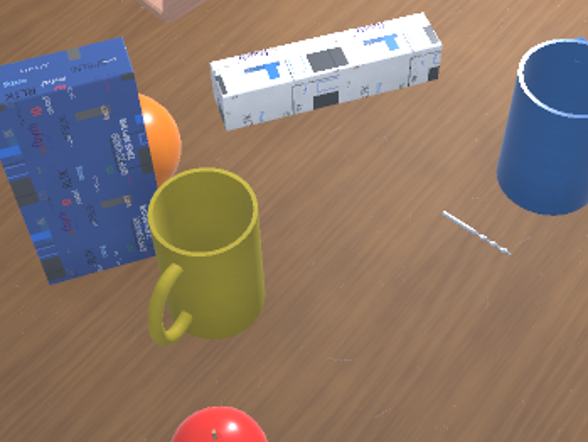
Between the mug near x=208, y=279 and the box near x=74, y=156, the distance is 11.6 centimeters.
Looking at the spot at pixel x=182, y=193 and the spot at pixel x=194, y=56, the camera sits closer to the spot at pixel x=182, y=193.
The box near x=74, y=156 sits 63.8 centimeters from the camera.
The distance from the camera to the mug near x=208, y=279 comes out to 64.5 centimeters.
